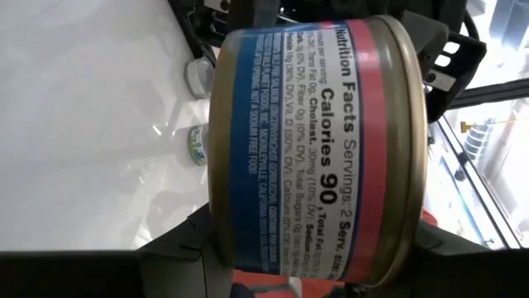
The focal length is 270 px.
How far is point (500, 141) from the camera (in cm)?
287.0
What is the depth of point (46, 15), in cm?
28.8
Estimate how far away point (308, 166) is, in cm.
5.8
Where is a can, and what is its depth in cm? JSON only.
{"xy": [316, 161], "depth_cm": 5.7}
